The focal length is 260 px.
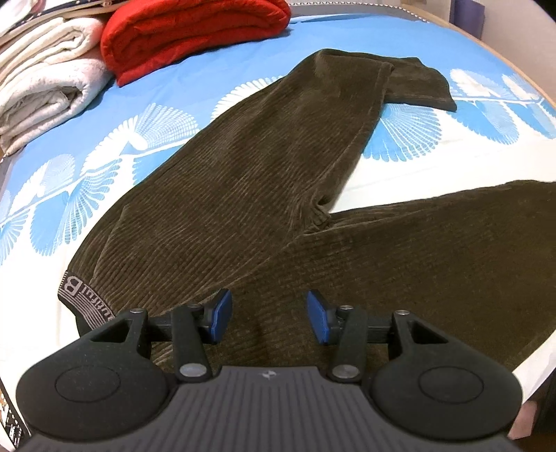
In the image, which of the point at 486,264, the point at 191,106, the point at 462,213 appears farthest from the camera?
the point at 191,106

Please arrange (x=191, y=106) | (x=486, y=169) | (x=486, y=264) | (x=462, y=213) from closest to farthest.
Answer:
(x=486, y=264)
(x=462, y=213)
(x=486, y=169)
(x=191, y=106)

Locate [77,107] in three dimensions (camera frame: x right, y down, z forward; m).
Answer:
(-0.596, -0.385, 0.541)

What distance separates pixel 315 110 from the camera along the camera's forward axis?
365 millimetres

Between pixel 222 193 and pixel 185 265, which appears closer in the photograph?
pixel 185 265

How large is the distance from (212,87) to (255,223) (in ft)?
1.301

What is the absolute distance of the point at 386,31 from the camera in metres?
0.634

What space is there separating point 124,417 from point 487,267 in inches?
13.29

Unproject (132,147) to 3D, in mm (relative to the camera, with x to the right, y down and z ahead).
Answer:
(-269, -164, 419)

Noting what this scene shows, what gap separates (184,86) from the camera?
51.6 centimetres

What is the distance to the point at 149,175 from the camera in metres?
0.344

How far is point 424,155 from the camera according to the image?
1.121ft

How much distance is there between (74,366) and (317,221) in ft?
0.812

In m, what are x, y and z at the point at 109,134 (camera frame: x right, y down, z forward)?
(-0.369, -0.224, 0.463)

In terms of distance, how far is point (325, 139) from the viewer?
33.1 centimetres

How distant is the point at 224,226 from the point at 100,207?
24.2 cm

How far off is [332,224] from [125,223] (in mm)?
260

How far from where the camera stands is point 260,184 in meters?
0.307

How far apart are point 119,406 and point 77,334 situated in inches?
12.71

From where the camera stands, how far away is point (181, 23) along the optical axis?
1.632 ft

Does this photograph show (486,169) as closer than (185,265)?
No

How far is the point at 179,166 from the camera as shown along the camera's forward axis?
1.146ft

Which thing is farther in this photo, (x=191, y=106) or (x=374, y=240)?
(x=191, y=106)
